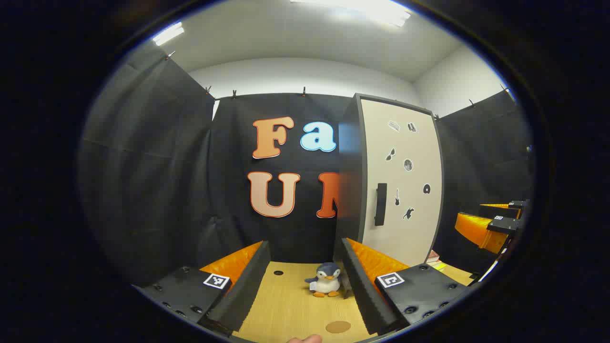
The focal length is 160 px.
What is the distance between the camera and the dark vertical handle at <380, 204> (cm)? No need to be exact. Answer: 41
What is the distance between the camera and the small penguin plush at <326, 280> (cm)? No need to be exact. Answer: 50
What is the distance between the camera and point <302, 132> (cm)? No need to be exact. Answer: 99
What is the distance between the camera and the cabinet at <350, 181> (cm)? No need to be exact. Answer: 57
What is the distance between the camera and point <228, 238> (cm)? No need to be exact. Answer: 86
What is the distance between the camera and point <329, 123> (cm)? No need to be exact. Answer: 101
